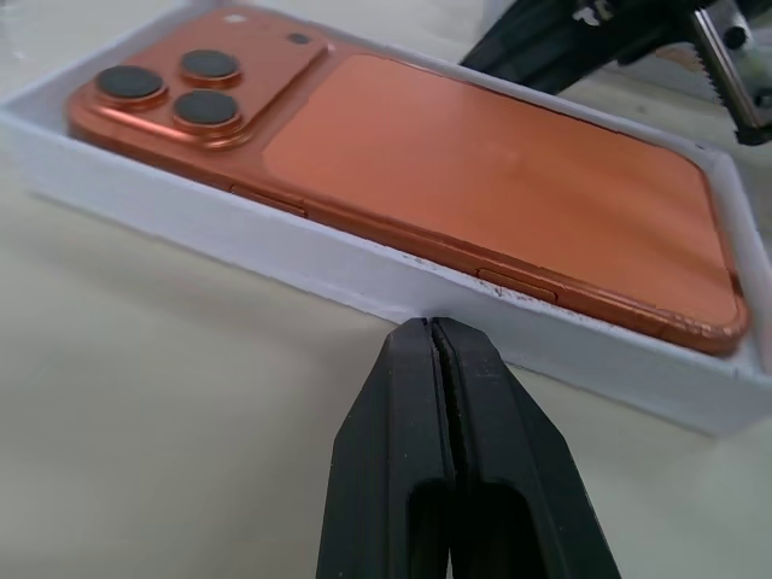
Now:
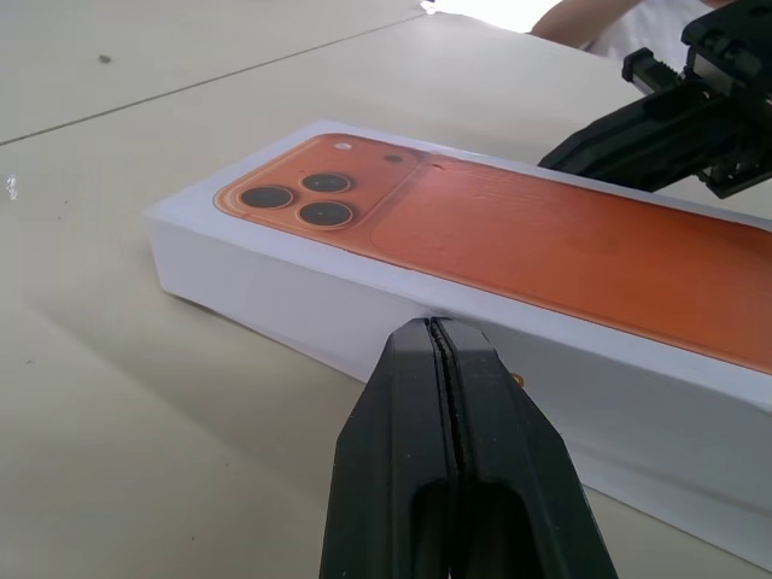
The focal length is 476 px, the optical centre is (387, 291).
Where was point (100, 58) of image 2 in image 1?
out of view
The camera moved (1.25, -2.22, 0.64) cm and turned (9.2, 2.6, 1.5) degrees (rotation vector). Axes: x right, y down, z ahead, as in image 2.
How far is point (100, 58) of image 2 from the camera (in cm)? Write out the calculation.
Match in image 1: out of view, so can't triangulate
Depth ~ 28.5 cm
